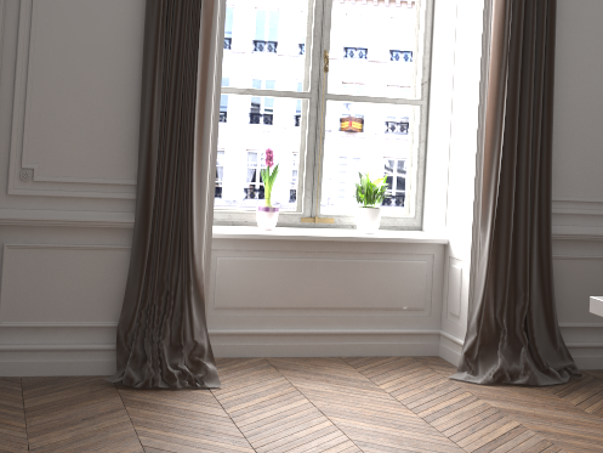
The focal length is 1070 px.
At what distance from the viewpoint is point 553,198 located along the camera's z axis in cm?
619

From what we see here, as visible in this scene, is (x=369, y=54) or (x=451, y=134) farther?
(x=369, y=54)

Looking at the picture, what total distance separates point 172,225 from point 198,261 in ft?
0.74

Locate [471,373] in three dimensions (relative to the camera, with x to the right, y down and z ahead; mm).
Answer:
(912, 777, 5931)

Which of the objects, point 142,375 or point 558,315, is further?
point 558,315

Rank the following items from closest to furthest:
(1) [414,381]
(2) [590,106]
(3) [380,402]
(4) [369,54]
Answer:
(3) [380,402] → (1) [414,381] → (2) [590,106] → (4) [369,54]

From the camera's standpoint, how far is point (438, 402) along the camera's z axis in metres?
5.42

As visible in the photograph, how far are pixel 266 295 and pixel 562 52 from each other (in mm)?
2194

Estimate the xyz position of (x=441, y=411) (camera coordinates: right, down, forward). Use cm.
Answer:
(66, 86, 527)

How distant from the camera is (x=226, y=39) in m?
9.15

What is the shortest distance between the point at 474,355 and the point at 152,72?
2.32 meters

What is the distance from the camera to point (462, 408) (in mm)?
5340

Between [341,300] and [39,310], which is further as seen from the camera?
[341,300]

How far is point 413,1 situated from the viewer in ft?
30.8

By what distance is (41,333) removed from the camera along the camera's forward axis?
548 cm

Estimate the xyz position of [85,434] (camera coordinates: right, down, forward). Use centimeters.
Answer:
(-89, 84, 459)

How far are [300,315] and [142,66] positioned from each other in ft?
5.69

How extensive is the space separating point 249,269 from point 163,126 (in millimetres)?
1074

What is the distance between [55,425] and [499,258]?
8.49 ft

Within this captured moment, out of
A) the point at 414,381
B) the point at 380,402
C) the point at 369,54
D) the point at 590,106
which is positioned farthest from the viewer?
the point at 369,54

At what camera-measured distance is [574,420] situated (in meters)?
5.24

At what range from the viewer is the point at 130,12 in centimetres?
542

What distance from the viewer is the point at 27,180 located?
536cm
